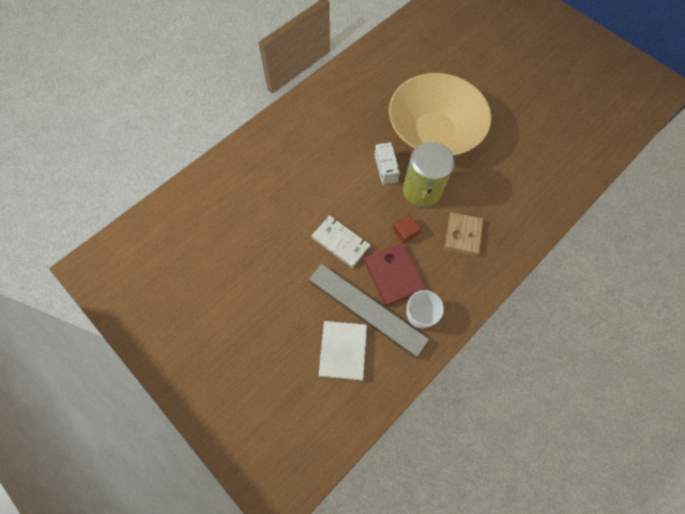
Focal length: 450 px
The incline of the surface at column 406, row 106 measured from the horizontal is 42 degrees.
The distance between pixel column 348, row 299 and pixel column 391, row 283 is 8.0 centimetres.
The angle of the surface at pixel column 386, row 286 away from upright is 90 degrees.
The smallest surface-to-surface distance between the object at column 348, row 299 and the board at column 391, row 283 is 0.9 centimetres.
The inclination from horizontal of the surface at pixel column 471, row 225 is 0 degrees.
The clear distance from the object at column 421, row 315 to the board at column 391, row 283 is 1.0 centimetres.
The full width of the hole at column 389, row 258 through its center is 1.9 centimetres.
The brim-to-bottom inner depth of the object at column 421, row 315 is 4.1 centimetres.
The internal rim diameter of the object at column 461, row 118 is 18.9 centimetres.
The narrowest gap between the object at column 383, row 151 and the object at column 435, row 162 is 1.3 centimetres.
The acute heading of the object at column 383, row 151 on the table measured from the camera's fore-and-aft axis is 13 degrees.
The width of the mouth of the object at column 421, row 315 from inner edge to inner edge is 5.6 centimetres.
